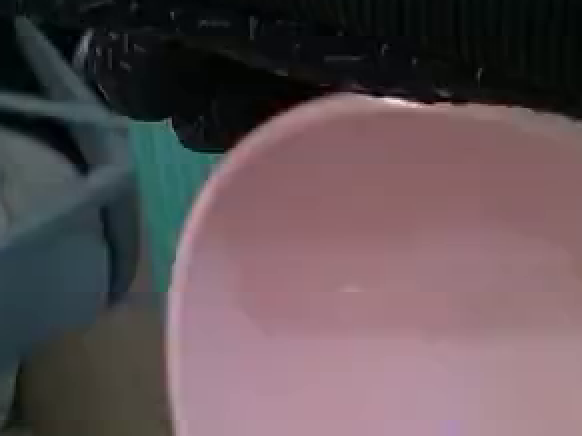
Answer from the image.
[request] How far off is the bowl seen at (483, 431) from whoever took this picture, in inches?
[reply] About 7 in.
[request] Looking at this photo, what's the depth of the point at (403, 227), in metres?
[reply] Looks like 0.13 m.
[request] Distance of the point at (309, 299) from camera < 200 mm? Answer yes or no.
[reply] yes
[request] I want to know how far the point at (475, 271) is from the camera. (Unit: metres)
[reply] It's 0.14 m away.
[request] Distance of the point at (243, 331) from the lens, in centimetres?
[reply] Maybe 15 cm.
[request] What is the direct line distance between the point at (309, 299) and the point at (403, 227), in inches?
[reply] Approximately 1 in.
